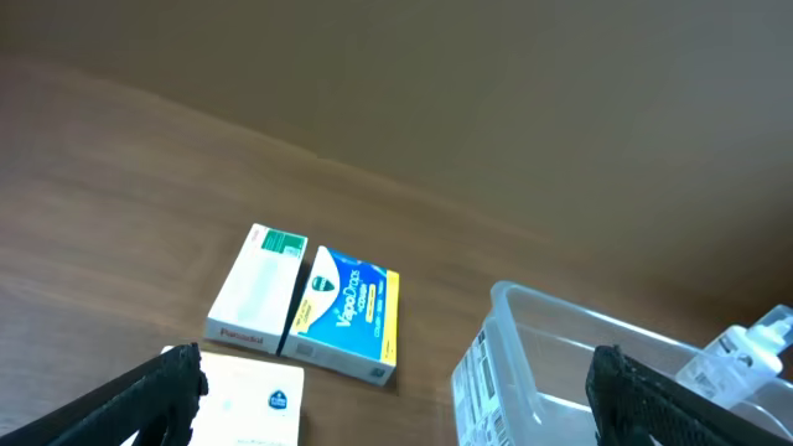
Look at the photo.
(1) Would shifting the white Panadol box @ column 245, row 320 to the right be the way to align it with the stationary gripper? Return a boolean.
Solution: true
(2) Pretend the robot grabs the container @ column 543, row 332 and brings it to the white cap @ column 770, row 333. Does the gripper carry it left or right in the frame?
Solution: right
(3) Moving the gripper 0.09 m ahead, are its fingertips carried past the white Panadol box @ column 245, row 320? Return a boolean.
Solution: false
